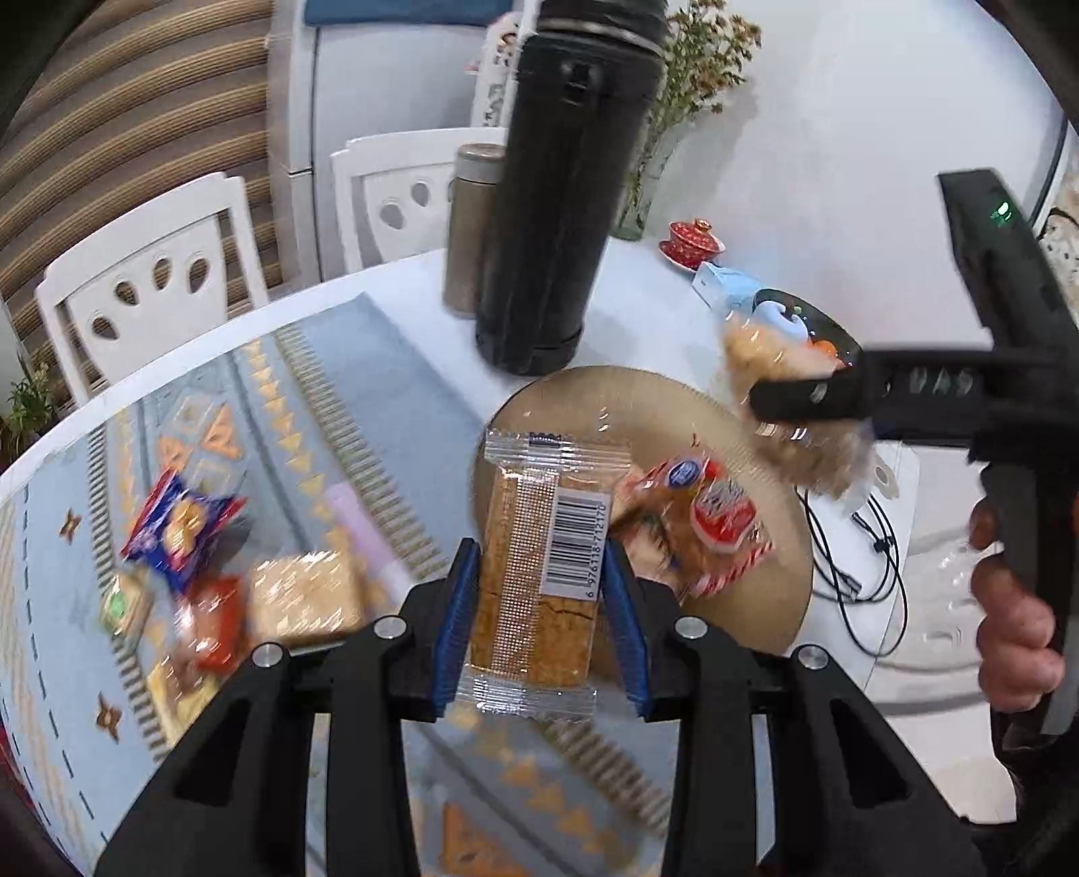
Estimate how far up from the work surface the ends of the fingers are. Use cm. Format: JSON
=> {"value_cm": 16.7}
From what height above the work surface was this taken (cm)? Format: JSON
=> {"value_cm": 28.9}
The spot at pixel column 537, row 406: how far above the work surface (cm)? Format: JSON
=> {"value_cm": 6.4}
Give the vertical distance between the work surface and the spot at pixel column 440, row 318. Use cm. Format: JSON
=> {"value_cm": 0.0}
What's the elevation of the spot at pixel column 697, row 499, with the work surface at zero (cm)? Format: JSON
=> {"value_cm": 7.2}
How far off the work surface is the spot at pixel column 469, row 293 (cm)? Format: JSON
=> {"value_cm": 3.2}
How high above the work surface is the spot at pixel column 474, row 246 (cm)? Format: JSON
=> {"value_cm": 9.3}
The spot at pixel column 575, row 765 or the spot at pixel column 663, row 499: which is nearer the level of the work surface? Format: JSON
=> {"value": "spot at pixel column 575, row 765"}
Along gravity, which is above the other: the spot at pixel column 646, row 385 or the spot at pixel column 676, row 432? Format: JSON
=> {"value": "spot at pixel column 646, row 385"}
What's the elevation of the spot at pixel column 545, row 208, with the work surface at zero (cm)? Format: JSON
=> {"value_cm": 19.0}
